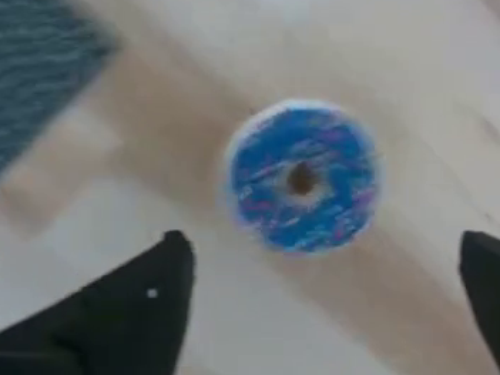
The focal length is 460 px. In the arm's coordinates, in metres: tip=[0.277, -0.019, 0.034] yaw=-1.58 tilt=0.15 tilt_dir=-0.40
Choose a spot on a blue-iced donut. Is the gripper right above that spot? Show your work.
Blue-iced donut: pixel (301, 178)
Where the gripper would land: (313, 207)
Error right in the image ≈ -0.004 m
Error up in the image ≈ 0.009 m
Image right, in the arm's axes = (cos(yaw), sin(yaw)) = (cos(-1.58), sin(-1.58)) = (-0.009, -1.000)
Image up, in the arm's axes = (-sin(yaw), cos(yaw)) = (1.000, -0.009)
Move = error right × image right + error up × image up = -0.004 × (-0.009, -1.000) + 0.009 × (1.000, -0.009) = (0.009, 0.004) m
Target = tip + move = (0.277, -0.019) + (0.009, 0.004) = (0.286, -0.015) m
Distance to move = √(0.009² + 0.004²) = 0.010 m
Lined up (within 0.02 m)? 0.010 < 0.02, so yes
